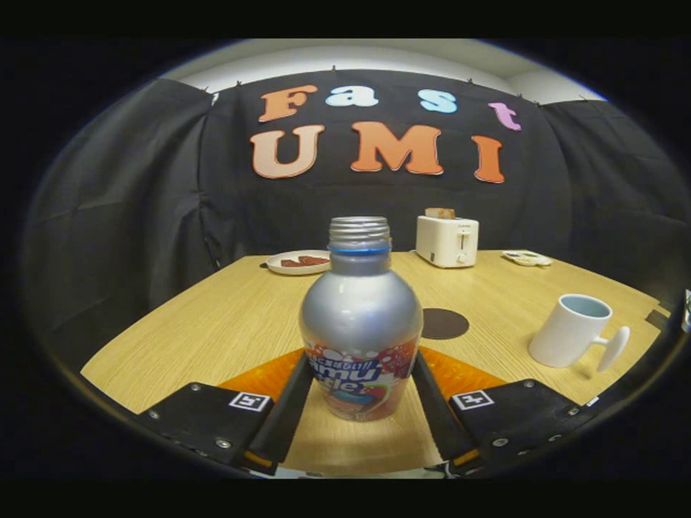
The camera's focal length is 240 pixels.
What distance separates the light wooden table at pixel (234, 316) from the camera?
=> It's about 332 mm away.
How far does the camera sit from the white toaster at pixel (446, 240)?
=> The white toaster at pixel (446, 240) sits about 531 mm away.
Give the depth of the point at (422, 426) relative to the camera.
=> 126 mm.
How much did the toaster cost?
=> I can't tell from the photo.
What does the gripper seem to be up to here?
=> It seems to be grasping or holding a bottle at a table.
which is deeper the small flat dish at pixel (527, 257) or the round dark coaster at pixel (446, 323)
=> the small flat dish
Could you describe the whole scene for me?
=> A gripper with orange and black fingers is around a silver bottle with a colourful label, above a light wooden table. A white mug, a toaster and some dishes are also on the table. Behind it, colourful letters on a black curtain spell out "Fast UMI".
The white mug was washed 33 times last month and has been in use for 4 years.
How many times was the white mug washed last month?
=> 33 times.
